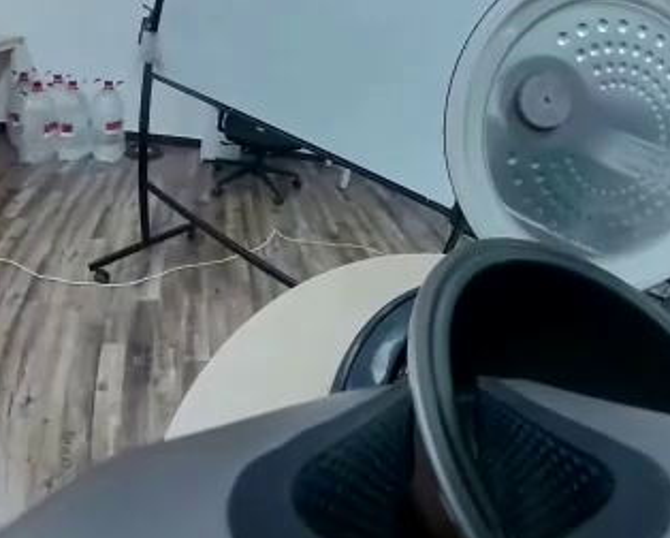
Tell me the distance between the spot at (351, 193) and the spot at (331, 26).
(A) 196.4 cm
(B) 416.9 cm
A

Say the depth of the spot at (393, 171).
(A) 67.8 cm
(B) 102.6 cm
A

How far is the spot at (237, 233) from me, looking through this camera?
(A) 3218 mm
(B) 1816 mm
B

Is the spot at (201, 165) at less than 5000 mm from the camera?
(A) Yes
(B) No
A

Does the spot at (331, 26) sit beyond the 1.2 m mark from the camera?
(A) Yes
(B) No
B

